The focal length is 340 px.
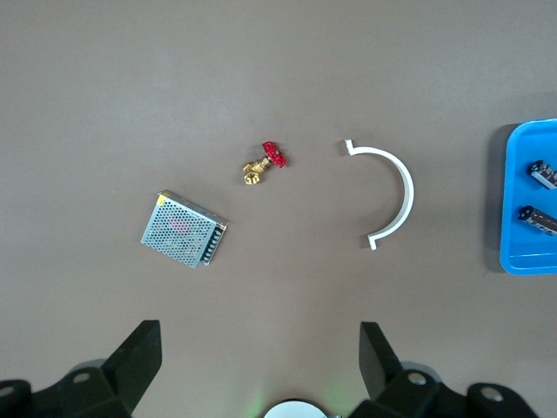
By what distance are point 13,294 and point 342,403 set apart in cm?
71.4

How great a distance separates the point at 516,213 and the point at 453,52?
297 mm

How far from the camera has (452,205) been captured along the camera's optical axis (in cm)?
59.7

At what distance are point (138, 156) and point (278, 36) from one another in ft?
1.04

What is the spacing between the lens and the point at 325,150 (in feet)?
1.92

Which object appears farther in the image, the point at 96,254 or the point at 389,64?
the point at 96,254

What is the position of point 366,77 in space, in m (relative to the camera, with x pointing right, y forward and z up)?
(0.141, 0.555, 0.222)

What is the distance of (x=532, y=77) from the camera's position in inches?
21.33

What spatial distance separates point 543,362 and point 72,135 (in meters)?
0.99

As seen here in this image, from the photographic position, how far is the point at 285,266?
638 millimetres

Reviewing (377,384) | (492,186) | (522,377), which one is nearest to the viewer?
(377,384)

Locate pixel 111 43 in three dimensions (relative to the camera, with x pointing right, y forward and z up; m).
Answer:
(-0.284, 0.561, 0.285)

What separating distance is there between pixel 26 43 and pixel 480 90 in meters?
0.76

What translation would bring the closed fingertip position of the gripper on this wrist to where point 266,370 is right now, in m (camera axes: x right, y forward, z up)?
(-0.020, 0.530, -0.264)

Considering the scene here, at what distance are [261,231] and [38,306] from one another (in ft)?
1.61

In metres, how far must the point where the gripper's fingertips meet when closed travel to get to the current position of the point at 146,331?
0.05

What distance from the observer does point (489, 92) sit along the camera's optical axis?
1.806ft

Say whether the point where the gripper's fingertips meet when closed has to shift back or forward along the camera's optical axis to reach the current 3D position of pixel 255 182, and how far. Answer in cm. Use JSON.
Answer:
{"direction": "forward", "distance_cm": 41.0}

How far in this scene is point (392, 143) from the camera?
577 millimetres

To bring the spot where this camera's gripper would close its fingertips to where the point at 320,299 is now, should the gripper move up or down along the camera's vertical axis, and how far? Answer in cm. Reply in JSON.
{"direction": "down", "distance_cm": 10.4}

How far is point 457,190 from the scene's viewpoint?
1.935 feet

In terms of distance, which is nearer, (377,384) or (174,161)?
(377,384)

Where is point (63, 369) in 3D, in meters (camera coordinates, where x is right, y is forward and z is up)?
(-0.467, 0.718, -0.337)

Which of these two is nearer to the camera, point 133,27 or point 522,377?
point 133,27

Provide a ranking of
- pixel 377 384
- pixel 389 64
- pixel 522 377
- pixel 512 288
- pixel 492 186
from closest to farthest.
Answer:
pixel 377 384 → pixel 389 64 → pixel 492 186 → pixel 512 288 → pixel 522 377

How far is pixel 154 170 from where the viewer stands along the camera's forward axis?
23.93 inches

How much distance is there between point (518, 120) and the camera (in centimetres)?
55.8
